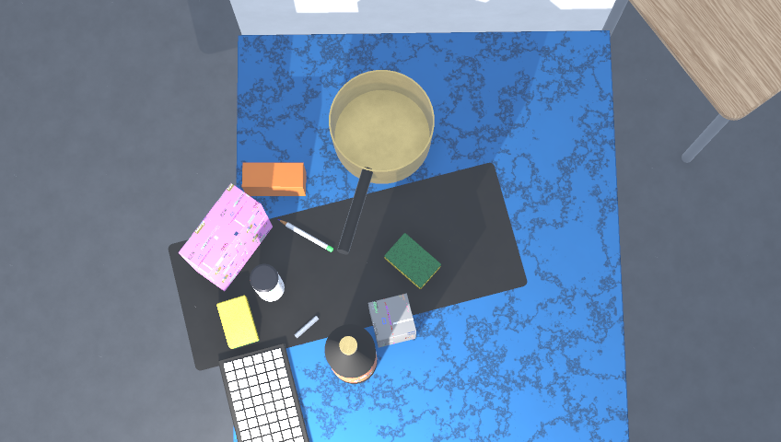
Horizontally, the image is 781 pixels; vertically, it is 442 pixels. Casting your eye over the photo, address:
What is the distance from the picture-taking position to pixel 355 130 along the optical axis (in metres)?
2.526

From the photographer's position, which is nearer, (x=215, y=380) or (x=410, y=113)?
(x=410, y=113)

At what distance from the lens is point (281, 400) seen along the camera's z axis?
241.2 centimetres

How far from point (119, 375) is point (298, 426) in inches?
40.57

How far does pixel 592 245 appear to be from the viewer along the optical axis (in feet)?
8.149

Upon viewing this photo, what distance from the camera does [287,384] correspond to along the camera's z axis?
7.931ft

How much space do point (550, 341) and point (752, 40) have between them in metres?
0.997

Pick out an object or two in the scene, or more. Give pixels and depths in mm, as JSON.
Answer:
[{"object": "can", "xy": [267, 282], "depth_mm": 2337}]

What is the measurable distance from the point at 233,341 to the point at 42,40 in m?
1.427

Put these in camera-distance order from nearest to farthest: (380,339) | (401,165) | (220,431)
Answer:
(380,339), (401,165), (220,431)

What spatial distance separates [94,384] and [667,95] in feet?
5.544

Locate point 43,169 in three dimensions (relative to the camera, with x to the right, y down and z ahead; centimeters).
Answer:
(-92.1, -13.6, 339.7)

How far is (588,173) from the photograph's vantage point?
251.1cm

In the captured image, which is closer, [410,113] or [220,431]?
[410,113]

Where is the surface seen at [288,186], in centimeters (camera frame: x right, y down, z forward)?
(-19.3, -6.5, 242.4)

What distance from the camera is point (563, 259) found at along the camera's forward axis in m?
2.479

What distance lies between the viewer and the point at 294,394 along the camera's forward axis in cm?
241.7

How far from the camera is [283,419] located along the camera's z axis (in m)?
2.408
